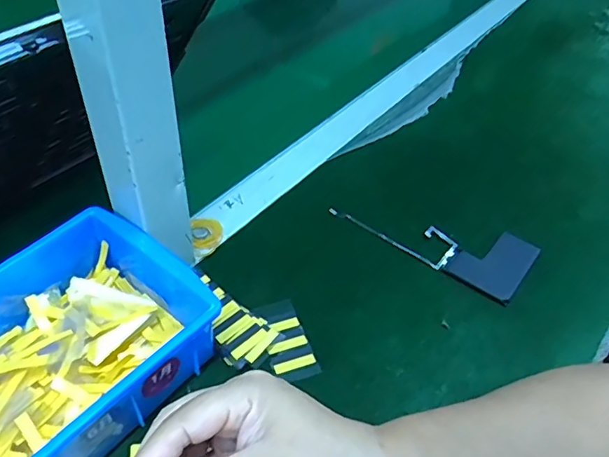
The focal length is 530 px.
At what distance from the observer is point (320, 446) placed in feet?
0.778

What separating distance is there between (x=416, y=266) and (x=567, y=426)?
19.2cm

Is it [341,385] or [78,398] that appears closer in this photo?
[78,398]

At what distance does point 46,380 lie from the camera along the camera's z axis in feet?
1.108

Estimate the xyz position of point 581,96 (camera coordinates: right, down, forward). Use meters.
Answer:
(0.366, -0.175, 0.700)

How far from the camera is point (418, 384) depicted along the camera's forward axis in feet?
1.223

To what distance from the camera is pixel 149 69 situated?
305mm

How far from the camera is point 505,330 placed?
0.413 meters

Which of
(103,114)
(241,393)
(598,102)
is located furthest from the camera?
(598,102)

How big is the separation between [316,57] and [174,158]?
1.511 meters

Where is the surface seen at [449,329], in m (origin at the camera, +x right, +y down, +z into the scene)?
(0.113, 0.078, 0.413)

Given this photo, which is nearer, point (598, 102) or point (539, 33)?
point (598, 102)

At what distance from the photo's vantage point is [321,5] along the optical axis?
1574mm

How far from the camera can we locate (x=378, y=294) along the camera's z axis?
0.429 m

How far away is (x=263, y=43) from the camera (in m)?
1.758

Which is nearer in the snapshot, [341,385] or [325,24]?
[341,385]

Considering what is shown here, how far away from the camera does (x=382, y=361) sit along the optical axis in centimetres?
38.7

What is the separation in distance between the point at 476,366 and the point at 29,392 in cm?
30.2

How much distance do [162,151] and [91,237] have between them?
9.7 centimetres

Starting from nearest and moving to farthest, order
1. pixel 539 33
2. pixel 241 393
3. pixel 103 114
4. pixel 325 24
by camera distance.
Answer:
pixel 241 393
pixel 103 114
pixel 539 33
pixel 325 24

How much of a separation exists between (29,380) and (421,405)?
0.849 feet

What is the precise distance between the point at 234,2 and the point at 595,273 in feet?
4.730

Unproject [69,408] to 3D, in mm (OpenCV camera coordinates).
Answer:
(-145, 111, 328)
